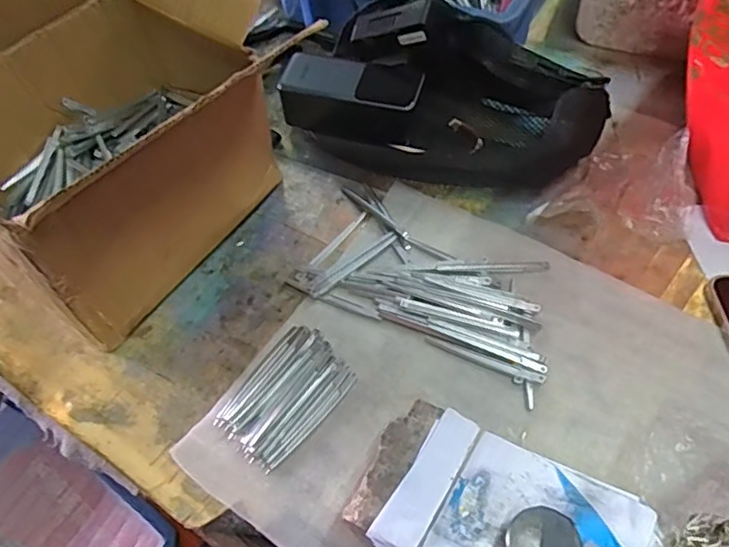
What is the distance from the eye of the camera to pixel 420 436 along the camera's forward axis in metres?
0.372

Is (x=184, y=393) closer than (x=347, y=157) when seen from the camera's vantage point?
Yes

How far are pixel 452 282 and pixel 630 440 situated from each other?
0.165 meters

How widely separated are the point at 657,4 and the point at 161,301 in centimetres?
51.5

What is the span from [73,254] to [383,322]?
0.737 ft

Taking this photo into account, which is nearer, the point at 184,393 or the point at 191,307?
the point at 184,393

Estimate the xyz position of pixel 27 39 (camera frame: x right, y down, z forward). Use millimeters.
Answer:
(-250, -173, 437)

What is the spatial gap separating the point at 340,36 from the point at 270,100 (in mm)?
97

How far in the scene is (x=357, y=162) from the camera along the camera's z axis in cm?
54.7

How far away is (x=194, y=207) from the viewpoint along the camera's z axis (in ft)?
1.444

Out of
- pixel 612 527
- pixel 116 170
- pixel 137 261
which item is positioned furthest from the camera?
pixel 137 261

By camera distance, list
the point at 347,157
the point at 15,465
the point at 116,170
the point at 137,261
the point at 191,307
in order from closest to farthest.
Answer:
the point at 116,170
the point at 137,261
the point at 191,307
the point at 347,157
the point at 15,465

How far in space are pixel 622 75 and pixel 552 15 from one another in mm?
119

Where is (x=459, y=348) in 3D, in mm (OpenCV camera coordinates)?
(71, 56, 446)

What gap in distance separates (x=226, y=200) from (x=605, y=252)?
308mm

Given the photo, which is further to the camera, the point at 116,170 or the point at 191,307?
the point at 191,307

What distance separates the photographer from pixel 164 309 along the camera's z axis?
1.585 ft

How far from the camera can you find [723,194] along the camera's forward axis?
472mm

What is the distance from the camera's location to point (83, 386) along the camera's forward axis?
44.4 centimetres

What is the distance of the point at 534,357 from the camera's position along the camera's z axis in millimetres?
428

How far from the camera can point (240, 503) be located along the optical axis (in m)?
0.382

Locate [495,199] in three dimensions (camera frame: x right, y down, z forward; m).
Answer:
(0.112, -0.063, 0.520)

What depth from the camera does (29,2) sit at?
1.365ft
